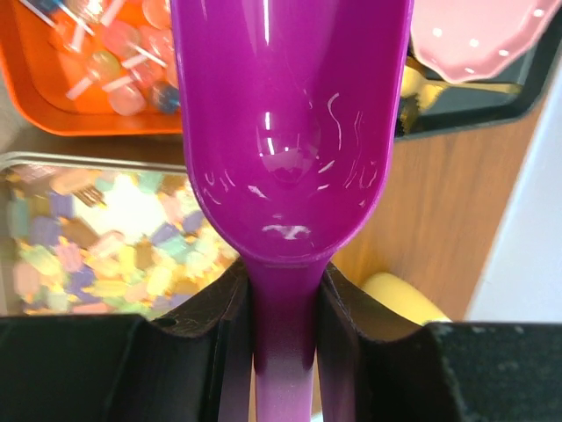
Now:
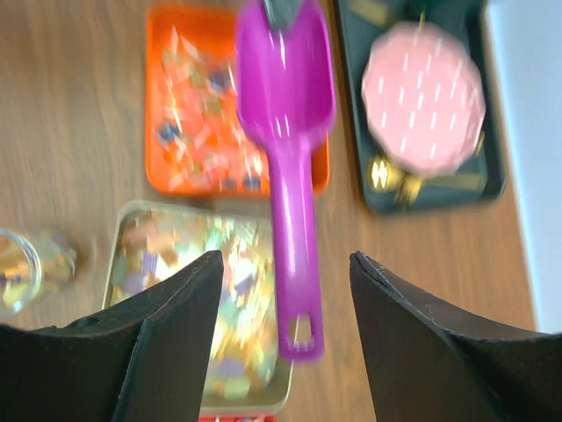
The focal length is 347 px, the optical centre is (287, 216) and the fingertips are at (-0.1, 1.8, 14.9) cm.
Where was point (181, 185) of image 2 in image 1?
[89, 95]
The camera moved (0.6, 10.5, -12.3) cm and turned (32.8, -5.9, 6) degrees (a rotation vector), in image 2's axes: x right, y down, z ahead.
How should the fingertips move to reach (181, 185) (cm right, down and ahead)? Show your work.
In image 1: (89, 95)
Lens distortion: small
Corrected for the turn = (89, 95) rotated by (-32.8, 5.9, -6) degrees = (136, 319)
Parallax in y = 319 - 185 = 134 px
Pixels from centre = 319 - 216 = 103 px
Depth = (focal length * move down - pixels from centre * move ahead) / parallax = (347 * 10.5 - 103 * (-12.3)) / 134 = (3643.5 - (-1266.9)) / 134 = 4910.4 / 134 = 36.6 cm
Right of the camera = (x - centre x) * depth / focal length = (181 - 287) * 36.6 / 347 = -11.2 cm
Down from the camera = (y - centre y) * depth / focal length = (185 - 216) * 36.6 / 347 = -3.3 cm
From the fingertips = (right, down, depth) - fingertips = (-11.2, -3.3, 36.6) - (-0.1, 1.8, 14.9) = (-11.1, -5.1, 21.7) cm
If I closed now, would that point be between the fingertips? no
